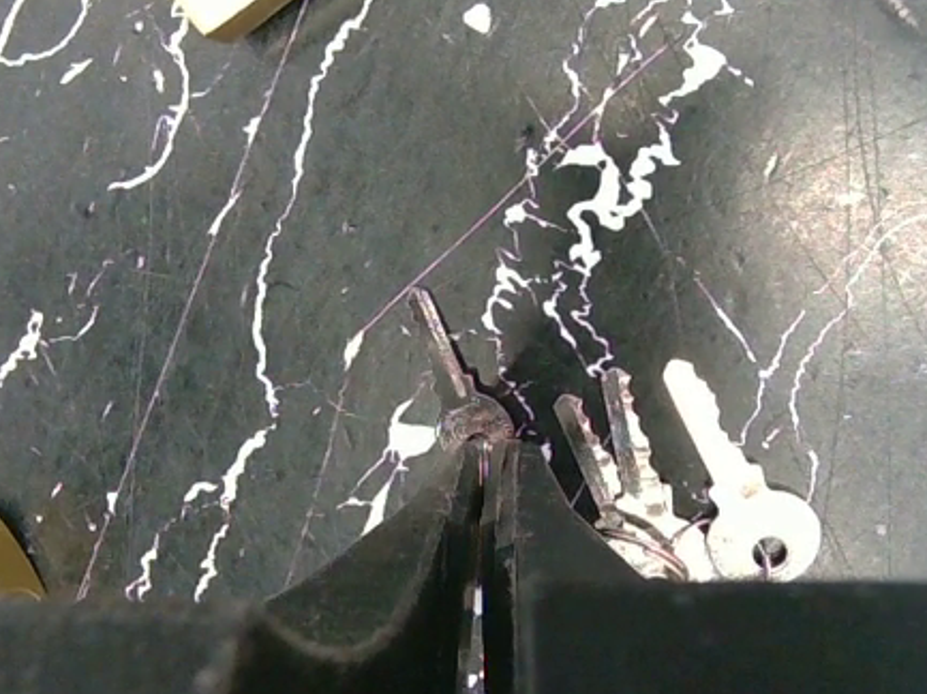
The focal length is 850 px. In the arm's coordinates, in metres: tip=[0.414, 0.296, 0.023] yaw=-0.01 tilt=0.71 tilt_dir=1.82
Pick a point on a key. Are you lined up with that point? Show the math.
Key: at (767, 530)
Spot straight below the gripper: (492, 449)
Error right in the picture: about 0.049 m
Error up in the picture: about -0.012 m
Picture right, in the arm's axes = (cos(yaw), sin(yaw)) = (cos(-0.01), sin(-0.01)) = (1.000, -0.010)
Picture up, in the arm's axes = (-sin(yaw), cos(yaw)) = (0.010, 1.000)
Move = error right * picture right + error up * picture up = 0.049 * (1.000, -0.010) + (-0.012) * (0.010, 1.000) = (0.049, -0.012) m
Goal = tip + move = (0.414, 0.296) + (0.049, -0.012) = (0.463, 0.284) m
Distance to move = sqrt(0.049^2 + (-0.012)^2) = 0.050 m
Lined up (within 0.02 m)? 0.050 >= 0.02, so no
